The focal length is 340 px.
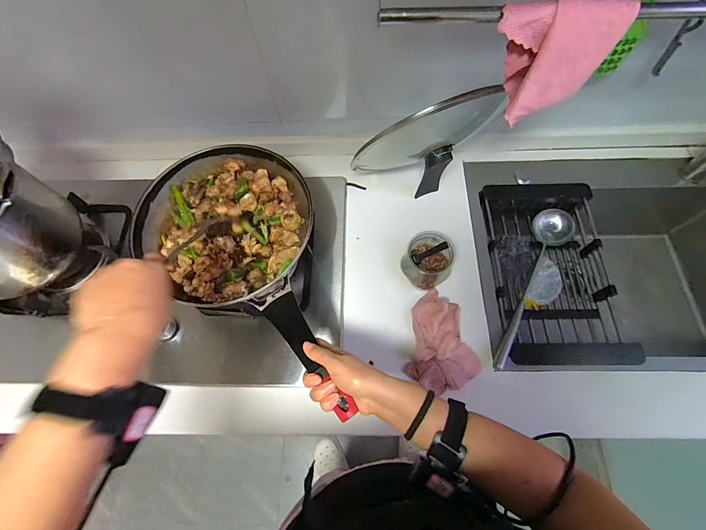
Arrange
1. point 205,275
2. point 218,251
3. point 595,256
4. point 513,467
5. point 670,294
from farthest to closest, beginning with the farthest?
point 670,294 → point 595,256 → point 218,251 → point 205,275 → point 513,467

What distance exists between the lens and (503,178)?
776 millimetres

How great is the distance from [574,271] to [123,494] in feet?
5.47

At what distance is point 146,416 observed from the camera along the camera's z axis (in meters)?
0.32

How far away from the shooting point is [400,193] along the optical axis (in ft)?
2.46

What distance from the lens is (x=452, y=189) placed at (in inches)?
29.08

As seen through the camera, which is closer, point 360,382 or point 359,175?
point 360,382

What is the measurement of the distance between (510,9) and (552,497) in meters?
0.49

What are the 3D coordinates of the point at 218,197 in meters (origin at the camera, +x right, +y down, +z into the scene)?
(-0.256, -0.128, 0.643)

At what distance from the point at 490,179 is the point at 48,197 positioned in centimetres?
88.0

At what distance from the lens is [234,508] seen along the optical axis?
1.20 m

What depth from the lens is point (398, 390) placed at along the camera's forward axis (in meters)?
0.39

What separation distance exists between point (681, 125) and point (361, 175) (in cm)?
81.5

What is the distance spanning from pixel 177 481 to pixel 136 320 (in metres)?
1.32

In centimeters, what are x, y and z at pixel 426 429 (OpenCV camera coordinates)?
(8.4, 18.8, 38.6)

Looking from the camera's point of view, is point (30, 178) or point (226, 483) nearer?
point (30, 178)

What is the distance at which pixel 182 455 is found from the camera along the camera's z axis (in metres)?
1.30

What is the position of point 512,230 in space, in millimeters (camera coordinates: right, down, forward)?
(386, -83, 815)

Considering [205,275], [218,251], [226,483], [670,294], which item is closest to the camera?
[205,275]

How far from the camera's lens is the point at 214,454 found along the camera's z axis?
1.28 meters

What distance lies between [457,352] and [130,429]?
1.605 feet

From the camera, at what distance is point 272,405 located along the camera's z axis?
1.930ft

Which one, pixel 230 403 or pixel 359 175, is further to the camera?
pixel 359 175
